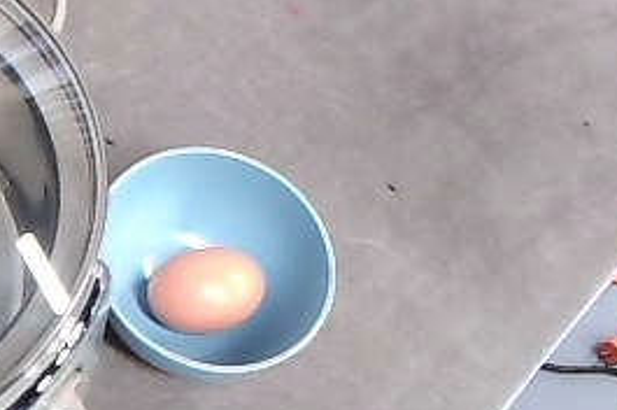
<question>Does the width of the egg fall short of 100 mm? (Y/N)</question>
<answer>Y</answer>
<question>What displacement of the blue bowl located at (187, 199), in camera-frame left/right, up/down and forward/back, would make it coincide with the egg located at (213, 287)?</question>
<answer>right: 13 mm; down: 44 mm; back: 23 mm</answer>
